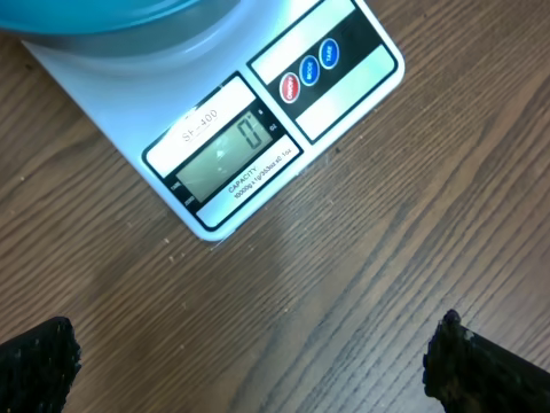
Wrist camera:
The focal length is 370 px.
the point at (347, 25) depth estimate - 20.2cm
closer one (the point at (4, 111), the point at (525, 46)) - the point at (4, 111)
the point at (469, 82) depth (from camera) - 23.1cm
distance from camera to the point at (457, 293) - 23.1cm
point-to-point distance the point at (4, 111)–the point at (525, 46) - 31.1cm
the point at (185, 153) range from camera - 19.2cm
3D dist the point at (432, 145) to the point at (469, 82) - 4.5cm
